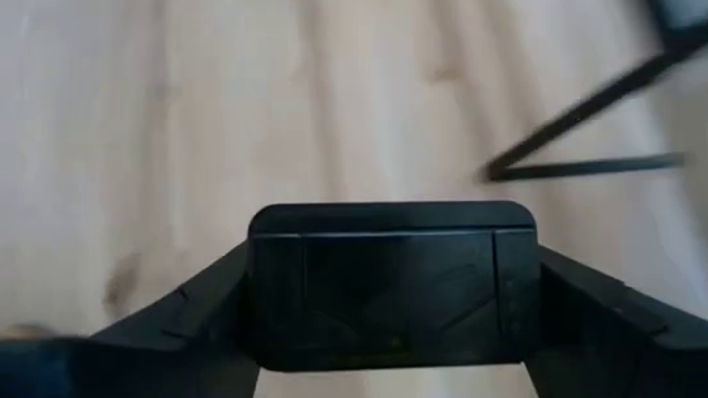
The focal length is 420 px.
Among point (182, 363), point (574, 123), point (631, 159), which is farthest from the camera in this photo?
point (631, 159)

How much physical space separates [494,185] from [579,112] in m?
0.103

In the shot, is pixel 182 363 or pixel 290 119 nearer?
pixel 182 363

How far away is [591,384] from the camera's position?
0.071 metres

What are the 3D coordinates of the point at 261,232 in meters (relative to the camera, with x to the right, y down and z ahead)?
(-0.018, 0.007, 0.084)

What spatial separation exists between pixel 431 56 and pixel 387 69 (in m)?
0.040

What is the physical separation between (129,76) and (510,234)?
27.0 cm

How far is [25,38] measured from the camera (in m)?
0.262

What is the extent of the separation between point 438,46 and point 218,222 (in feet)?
0.700

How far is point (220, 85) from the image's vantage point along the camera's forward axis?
28.3cm

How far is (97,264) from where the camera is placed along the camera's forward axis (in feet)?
0.780

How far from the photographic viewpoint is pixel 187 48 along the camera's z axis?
28.5 centimetres

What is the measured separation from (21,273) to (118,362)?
240 mm

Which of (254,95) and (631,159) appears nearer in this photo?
(254,95)

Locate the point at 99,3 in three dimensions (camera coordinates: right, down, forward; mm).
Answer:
(-172, -132, 280)

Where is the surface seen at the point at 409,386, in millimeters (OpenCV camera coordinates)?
(33, 112, 257)

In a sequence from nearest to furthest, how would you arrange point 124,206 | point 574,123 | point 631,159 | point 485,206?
1. point 485,206
2. point 574,123
3. point 124,206
4. point 631,159

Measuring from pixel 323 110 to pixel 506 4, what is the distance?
196mm

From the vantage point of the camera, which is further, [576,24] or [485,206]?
[576,24]

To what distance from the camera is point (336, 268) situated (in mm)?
84

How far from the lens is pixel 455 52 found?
0.334m

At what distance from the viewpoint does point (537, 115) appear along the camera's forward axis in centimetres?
33.5

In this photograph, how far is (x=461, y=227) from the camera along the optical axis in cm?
8.7
